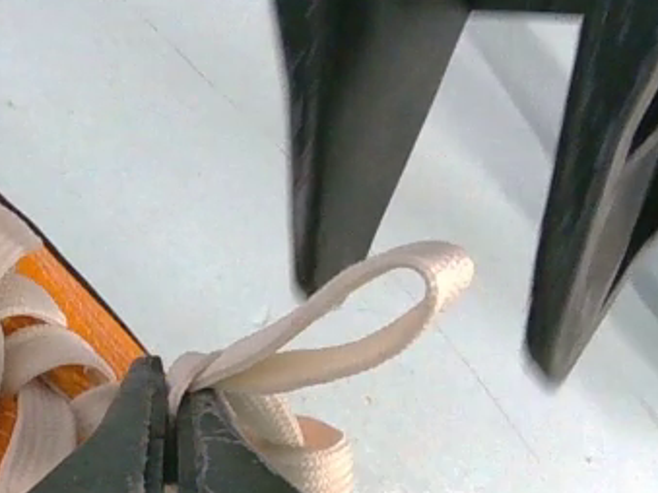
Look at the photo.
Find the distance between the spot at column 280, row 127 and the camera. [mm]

309

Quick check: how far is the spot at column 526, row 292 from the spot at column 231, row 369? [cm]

29.6

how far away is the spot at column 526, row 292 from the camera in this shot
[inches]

15.9

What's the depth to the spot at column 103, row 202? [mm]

235

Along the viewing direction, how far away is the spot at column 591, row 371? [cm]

42.3

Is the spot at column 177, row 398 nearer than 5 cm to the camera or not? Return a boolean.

false

